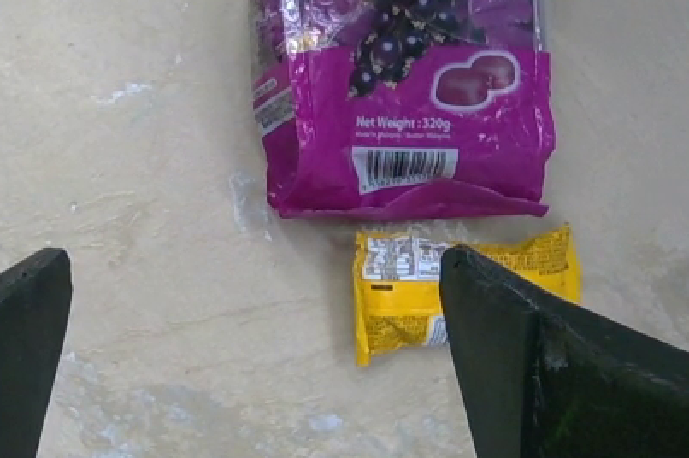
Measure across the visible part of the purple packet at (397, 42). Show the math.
True size ≈ 12.8 cm
Endpoints: (261, 45), (543, 40)
Apparent size = √((543 - 261)² + (45 - 40)²) = 282 px
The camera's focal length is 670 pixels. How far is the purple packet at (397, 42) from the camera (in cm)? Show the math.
Distance from the camera = focal length · true size / apparent size = 670 · 12.8 / 282 = 30.4 cm
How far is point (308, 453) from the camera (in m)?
0.322
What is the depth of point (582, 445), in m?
0.085
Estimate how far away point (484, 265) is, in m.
0.128
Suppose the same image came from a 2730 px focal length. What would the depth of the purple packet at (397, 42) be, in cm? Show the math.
Distance from the camera = focal length · true size / apparent size = 2730 · 12.8 / 282 = 123.9 cm
